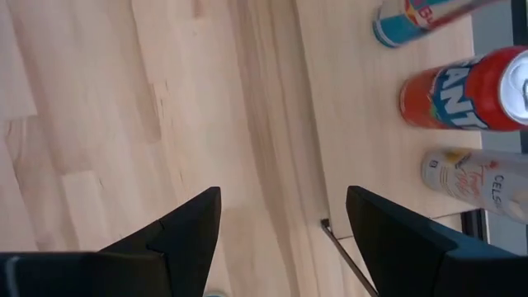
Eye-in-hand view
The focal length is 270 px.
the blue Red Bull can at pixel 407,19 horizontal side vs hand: right
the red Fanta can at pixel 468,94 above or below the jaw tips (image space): above
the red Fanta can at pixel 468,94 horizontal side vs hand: right
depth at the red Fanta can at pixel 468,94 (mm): 209
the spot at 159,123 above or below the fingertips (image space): above
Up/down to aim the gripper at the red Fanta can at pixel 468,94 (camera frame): up
